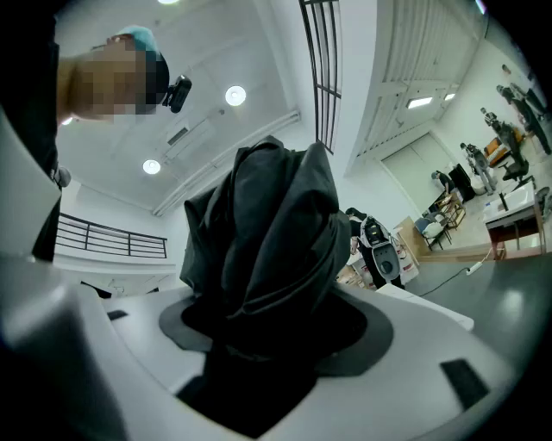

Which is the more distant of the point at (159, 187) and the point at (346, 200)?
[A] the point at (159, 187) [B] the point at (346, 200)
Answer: A
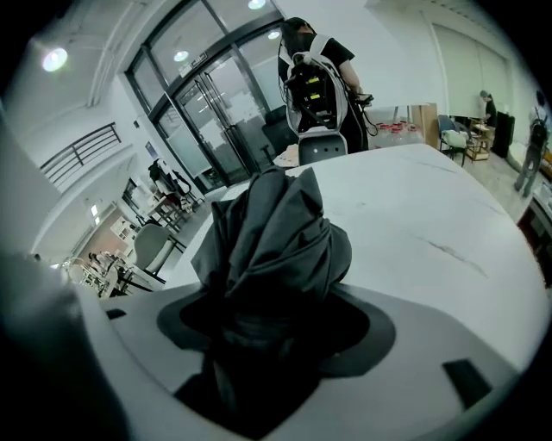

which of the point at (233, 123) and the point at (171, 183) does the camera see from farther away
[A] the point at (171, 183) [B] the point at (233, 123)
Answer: A
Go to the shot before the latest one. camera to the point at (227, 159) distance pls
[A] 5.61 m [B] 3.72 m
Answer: B
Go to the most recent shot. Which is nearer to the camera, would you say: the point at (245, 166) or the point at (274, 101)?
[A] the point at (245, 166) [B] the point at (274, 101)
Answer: B
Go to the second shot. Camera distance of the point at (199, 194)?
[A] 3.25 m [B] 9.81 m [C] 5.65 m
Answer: A
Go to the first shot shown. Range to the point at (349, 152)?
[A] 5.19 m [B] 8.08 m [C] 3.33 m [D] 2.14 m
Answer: D
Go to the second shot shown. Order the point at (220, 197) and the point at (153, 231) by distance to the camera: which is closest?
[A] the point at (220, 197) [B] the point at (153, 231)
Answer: B
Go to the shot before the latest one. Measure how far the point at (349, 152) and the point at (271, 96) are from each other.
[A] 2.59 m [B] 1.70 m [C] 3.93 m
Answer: A
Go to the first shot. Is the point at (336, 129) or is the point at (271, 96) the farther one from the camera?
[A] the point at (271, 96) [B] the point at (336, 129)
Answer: A
